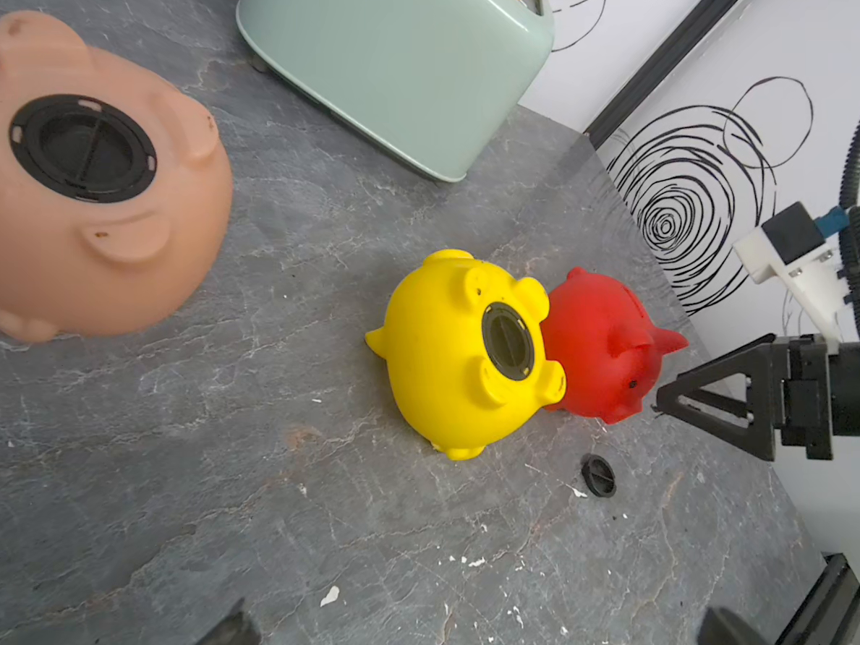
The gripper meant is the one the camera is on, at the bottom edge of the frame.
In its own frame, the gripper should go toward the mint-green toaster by 77 mm left and 137 mm up.
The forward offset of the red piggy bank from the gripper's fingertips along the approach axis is 278 mm.
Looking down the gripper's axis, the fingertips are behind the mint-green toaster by 367 mm.
